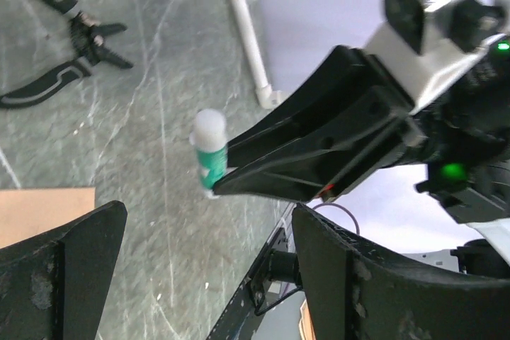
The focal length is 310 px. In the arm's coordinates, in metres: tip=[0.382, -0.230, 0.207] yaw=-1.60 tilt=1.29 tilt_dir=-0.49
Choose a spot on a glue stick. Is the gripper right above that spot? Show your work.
Glue stick: at (208, 134)
Where the gripper would land: (19, 209)
Error right in the image ≈ 0.014 m
Error up in the image ≈ 0.041 m
Image right, in the arm's axes = (cos(yaw), sin(yaw)) = (cos(-1.60), sin(-1.60)) = (-0.029, -1.000)
Image up, in the arm's axes = (-sin(yaw), cos(yaw)) = (1.000, -0.029)
Move = error right · image right + error up · image up = 0.014 · (-0.029, -1.000) + 0.041 · (1.000, -0.029) = (0.041, -0.015) m
Target = tip + move = (0.382, -0.230) + (0.041, -0.015) = (0.423, -0.245) m
Length of the move = √(0.041² + (-0.015)²) = 0.044 m
Lined up (within 0.02 m)? 0.044 ≥ 0.02, so no
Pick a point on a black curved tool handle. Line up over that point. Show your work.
Black curved tool handle: at (31, 95)
Where the gripper would land: (19, 209)
Error right in the image ≈ -0.006 m (measured parallel to the ground, though from here the point appears right of the landing spot)
Error up in the image ≈ 0.096 m
Image right, in the arm's axes = (cos(yaw), sin(yaw)) = (cos(-1.60), sin(-1.60)) = (-0.029, -1.000)
Image up, in the arm's axes = (-sin(yaw), cos(yaw)) = (1.000, -0.029)
Move = error right · image right + error up · image up = -0.006 · (-0.029, -1.000) + 0.096 · (1.000, -0.029) = (0.096, 0.003) m
Target = tip + move = (0.382, -0.230) + (0.096, 0.003) = (0.478, -0.227) m
Length of the move = √(0.096² + 0.003²) = 0.096 m
Lined up before the move (within 0.02 m)? 0.096 ≥ 0.02, so no
